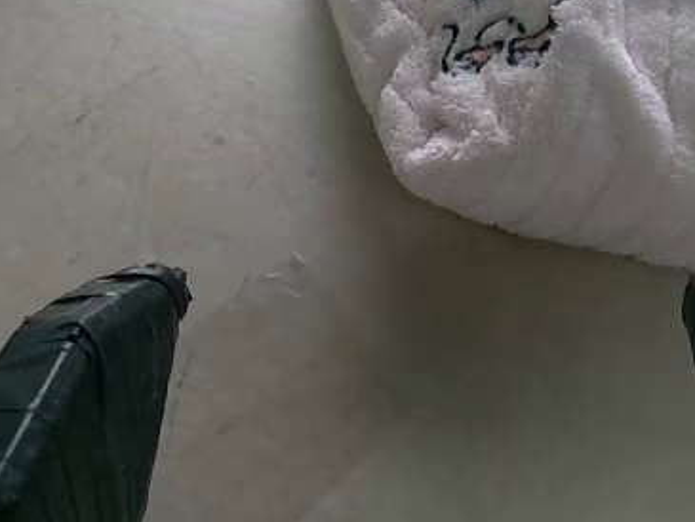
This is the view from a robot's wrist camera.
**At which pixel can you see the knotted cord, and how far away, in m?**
I don't see any knotted cord in this image.

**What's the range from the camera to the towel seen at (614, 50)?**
I'd say 0.160 meters.

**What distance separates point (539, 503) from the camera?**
Its depth is about 0.155 meters.

